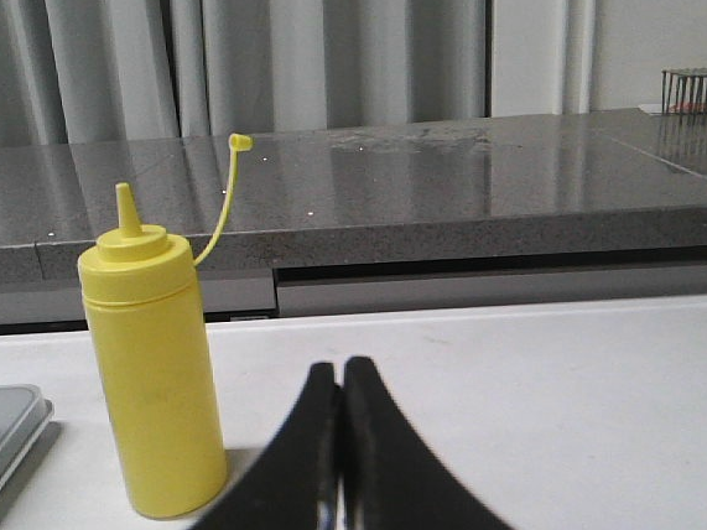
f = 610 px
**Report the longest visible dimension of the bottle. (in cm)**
about 20.3cm

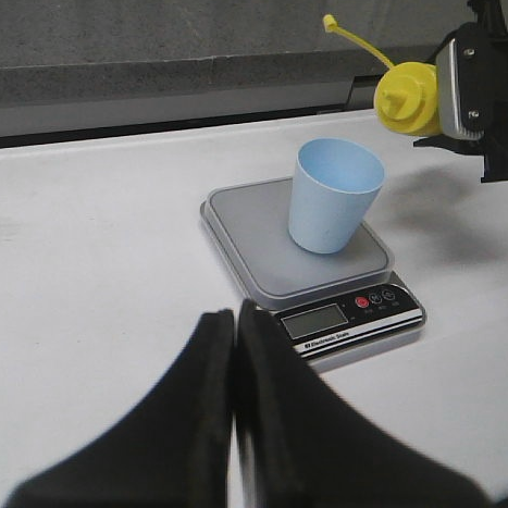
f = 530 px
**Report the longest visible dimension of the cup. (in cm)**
about 10.1cm

